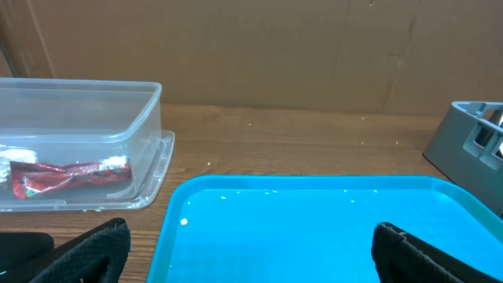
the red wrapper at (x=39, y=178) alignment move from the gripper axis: 25.8 cm left / 10.1 cm down
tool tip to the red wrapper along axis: 18.4 cm
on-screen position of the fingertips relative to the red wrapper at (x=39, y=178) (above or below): below
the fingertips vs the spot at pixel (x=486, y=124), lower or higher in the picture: lower
